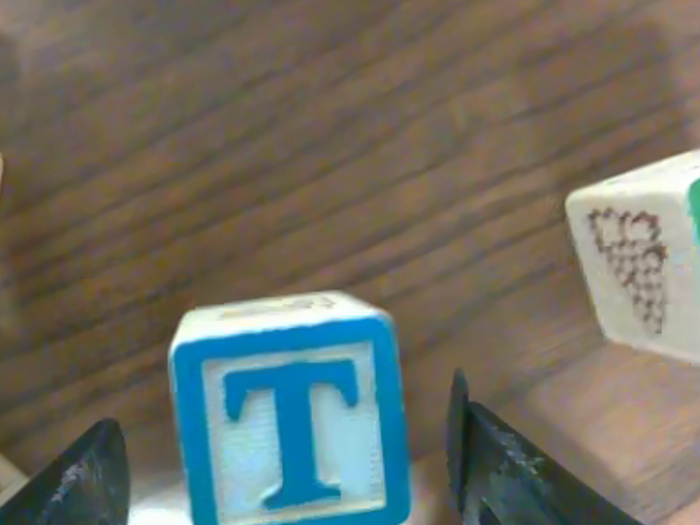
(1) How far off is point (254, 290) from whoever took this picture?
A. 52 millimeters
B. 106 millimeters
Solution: B.
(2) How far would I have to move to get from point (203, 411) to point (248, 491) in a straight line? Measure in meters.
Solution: 0.012 meters
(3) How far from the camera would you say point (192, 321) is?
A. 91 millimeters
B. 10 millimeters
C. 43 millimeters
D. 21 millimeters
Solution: A.
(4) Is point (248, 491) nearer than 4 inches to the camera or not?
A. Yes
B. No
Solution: A.
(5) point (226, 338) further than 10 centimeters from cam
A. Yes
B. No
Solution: B.
